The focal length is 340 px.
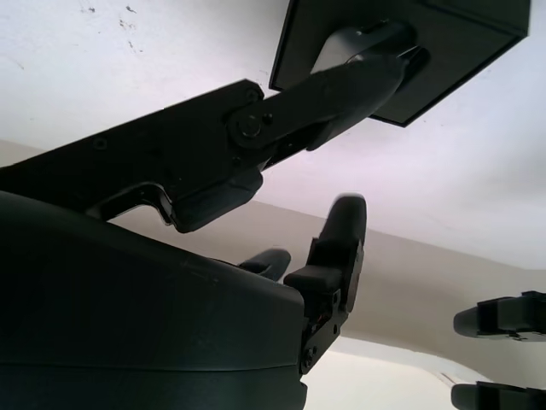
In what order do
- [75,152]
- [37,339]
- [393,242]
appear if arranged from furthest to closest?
[393,242] → [75,152] → [37,339]

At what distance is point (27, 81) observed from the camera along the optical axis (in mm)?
356

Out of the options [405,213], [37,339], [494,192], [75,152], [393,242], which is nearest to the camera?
[37,339]

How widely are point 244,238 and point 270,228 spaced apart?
0.076 meters

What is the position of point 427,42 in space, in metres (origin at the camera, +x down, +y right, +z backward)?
(-0.067, 0.061, -0.137)

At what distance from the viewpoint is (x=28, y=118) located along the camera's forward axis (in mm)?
490

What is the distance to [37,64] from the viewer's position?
313 millimetres

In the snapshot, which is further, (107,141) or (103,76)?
(103,76)

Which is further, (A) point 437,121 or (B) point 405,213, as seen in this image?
(B) point 405,213

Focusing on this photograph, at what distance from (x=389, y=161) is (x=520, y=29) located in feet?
0.788

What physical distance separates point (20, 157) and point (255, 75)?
2.251ft

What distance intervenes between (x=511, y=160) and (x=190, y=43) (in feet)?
0.940

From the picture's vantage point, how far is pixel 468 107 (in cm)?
23.6

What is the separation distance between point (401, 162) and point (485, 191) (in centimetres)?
11.1

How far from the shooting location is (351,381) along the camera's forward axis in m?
0.909

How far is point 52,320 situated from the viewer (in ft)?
0.159

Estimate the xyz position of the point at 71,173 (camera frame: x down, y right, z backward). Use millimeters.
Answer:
(-7, -43, -69)

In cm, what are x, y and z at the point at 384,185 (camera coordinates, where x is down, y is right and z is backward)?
(-2.7, 13.8, -44.5)

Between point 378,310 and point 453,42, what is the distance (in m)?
0.956

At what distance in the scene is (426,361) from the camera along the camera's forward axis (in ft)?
2.593

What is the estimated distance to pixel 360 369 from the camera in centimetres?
92.1

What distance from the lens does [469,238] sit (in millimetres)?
618

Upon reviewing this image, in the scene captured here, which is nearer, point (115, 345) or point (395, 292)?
point (115, 345)
